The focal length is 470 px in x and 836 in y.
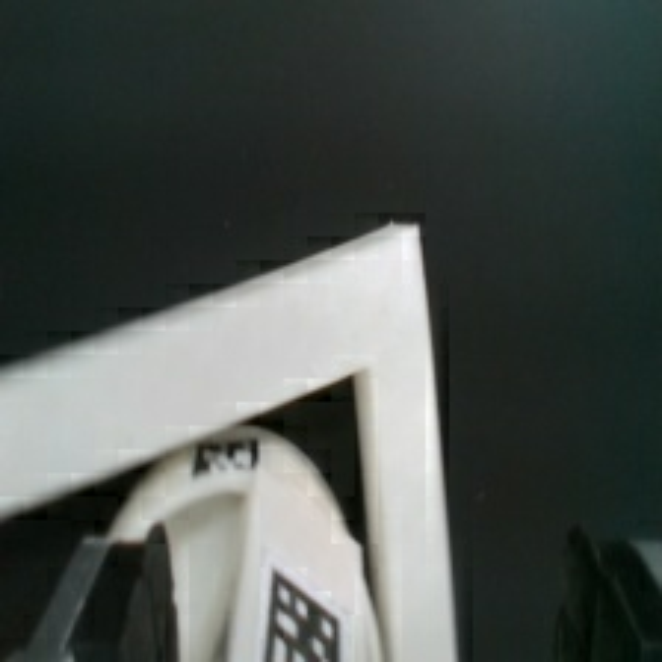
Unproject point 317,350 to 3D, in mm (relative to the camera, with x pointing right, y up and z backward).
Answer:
(-5, -4, -140)

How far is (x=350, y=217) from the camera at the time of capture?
0.557ft

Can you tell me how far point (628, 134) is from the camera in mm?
187

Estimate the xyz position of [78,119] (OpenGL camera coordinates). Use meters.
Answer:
(-0.083, 0.038, -0.152)

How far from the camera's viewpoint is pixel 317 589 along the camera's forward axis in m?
0.12

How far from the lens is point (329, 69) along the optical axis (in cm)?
16.4

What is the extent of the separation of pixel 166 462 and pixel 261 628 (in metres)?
0.05

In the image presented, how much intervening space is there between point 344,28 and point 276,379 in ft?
0.25

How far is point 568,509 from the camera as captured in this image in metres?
0.20

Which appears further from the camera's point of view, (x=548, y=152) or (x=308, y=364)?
(x=548, y=152)

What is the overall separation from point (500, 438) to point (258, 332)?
0.10 meters

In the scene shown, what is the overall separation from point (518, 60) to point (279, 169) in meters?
0.09

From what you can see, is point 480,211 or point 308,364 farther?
point 480,211

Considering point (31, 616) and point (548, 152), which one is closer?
point (31, 616)

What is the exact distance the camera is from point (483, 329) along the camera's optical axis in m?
0.18

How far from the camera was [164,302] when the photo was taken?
0.528 ft

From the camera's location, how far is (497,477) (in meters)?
0.19

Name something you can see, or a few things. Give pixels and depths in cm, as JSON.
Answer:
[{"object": "seat", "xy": [184, 527], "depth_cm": 15.3}, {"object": "tagged leg", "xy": [297, 592], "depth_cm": 11.8}]
